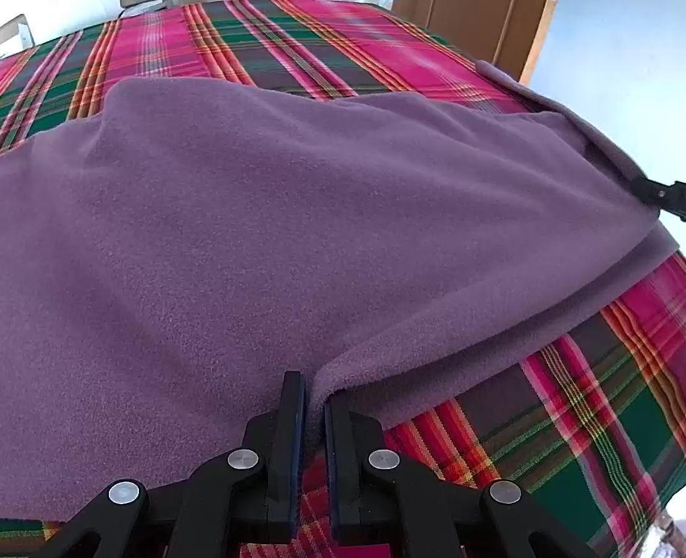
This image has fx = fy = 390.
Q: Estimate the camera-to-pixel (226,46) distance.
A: 33.8 centimetres
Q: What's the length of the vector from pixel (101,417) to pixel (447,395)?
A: 12.1 centimetres
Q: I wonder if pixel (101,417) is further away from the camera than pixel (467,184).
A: nope
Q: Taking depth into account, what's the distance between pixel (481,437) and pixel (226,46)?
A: 40.6 centimetres
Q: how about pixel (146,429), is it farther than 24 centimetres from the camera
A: nope
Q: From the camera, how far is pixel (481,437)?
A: 12.9 centimetres
